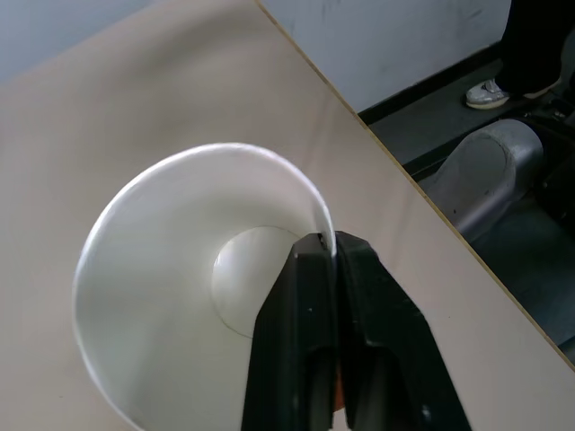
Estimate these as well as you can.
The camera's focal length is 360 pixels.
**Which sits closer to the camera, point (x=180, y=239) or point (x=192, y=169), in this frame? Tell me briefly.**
Point (x=192, y=169) is closest.

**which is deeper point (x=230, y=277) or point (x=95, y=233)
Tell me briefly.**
Point (x=230, y=277) lies farther out.

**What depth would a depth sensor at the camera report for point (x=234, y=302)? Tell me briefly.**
Point (x=234, y=302) sits about 14.8 cm away.

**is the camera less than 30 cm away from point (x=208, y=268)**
yes

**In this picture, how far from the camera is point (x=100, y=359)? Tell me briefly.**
8.2 cm from the camera.

